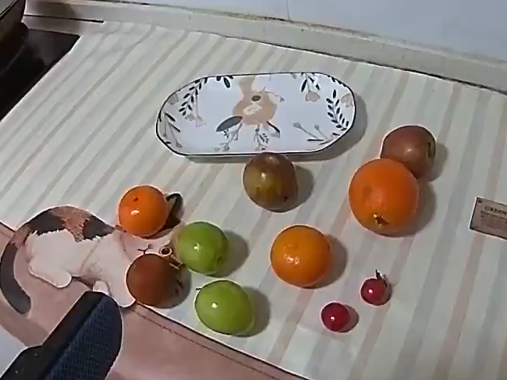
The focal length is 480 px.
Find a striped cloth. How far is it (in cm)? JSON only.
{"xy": [438, 355], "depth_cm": 44.3}
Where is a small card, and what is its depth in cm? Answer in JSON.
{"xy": [499, 221], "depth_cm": 54.2}
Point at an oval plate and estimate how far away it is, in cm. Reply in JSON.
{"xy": [274, 111], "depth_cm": 67.6}
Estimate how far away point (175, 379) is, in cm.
43.7
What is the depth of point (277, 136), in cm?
64.5
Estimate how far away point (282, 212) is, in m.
0.57
